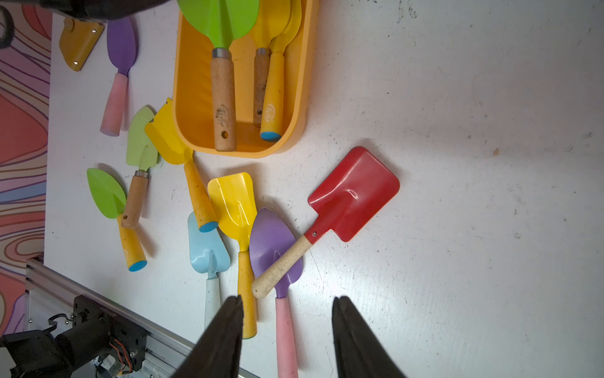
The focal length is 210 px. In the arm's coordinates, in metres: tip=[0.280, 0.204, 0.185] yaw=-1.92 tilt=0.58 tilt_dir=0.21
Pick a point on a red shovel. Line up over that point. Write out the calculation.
Red shovel: at (359, 185)
Going straight down, the gripper lands at: (340, 235)
Gap right in the picture ≈ 0.023 m
Gap up in the picture ≈ 0.057 m
Picture right, in the arm's axes = (cos(yaw), sin(yaw)) = (cos(-1.92), sin(-1.92)) = (-0.342, -0.940)
Picture up, in the arm's axes = (-sin(yaw), cos(yaw)) = (0.940, -0.342)
Move = gap right × picture right + gap up × picture up = 0.023 × (-0.342, -0.940) + 0.057 × (0.940, -0.342) = (0.046, -0.041) m
Goal = tip + move = (0.280, 0.204) + (0.046, -0.041) = (0.326, 0.163) m
Length of the move = √(0.046² + (-0.041)²) = 0.062 m
Lined up already (within 0.02 m)? 0.062 ≥ 0.02, so no
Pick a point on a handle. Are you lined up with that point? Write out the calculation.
Handle: at (265, 282)
Going straight down, the gripper lands at: (340, 235)
Gap right in the picture ≈ -0.085 m
Gap up in the picture ≈ -0.051 m
Picture right, in the arm's axes = (cos(yaw), sin(yaw)) = (cos(-1.92), sin(-1.92)) = (-0.342, -0.940)
Picture up, in the arm's axes = (-sin(yaw), cos(yaw)) = (0.940, -0.342)
Move = gap right × picture right + gap up × picture up = -0.085 × (-0.342, -0.940) + (-0.051) × (0.940, -0.342) = (-0.019, 0.097) m
Goal = tip + move = (0.280, 0.204) + (-0.019, 0.097) = (0.261, 0.301) m
Length of the move = √((-0.019)² + 0.097²) = 0.099 m
Lined up (within 0.02 m)? 0.099 ≥ 0.02, so no
